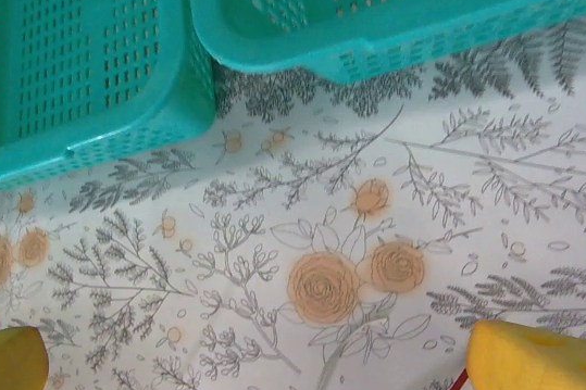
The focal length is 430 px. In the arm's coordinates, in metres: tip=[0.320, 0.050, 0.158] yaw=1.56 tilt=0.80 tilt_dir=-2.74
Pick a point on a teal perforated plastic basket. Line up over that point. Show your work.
Teal perforated plastic basket: at (349, 1)
Spot straight below the gripper: (361, 320)
Error right in the picture ≈ 0.011 m (measured parallel to the ground, though from here the point appears left of the landing spot)
Error up in the picture ≈ 0.188 m
Picture right, in the arm's axes = (cos(yaw), sin(yaw)) = (cos(1.56), sin(1.56)) = (0.011, 1.000)
Picture up, in the arm's axes = (-sin(yaw), cos(yaw)) = (-1.000, 0.011)
Move = error right × picture right + error up × picture up = 0.011 × (0.011, 1.000) + 0.188 × (-1.000, 0.011) = (-0.188, 0.013) m
Target = tip + move = (0.320, 0.050) + (-0.188, 0.013) = (0.132, 0.063) m
Length of the move = √((-0.188)² + 0.013²) = 0.188 m
Lined up before moving (within 0.02 m)? 0.188 ≥ 0.02, so no
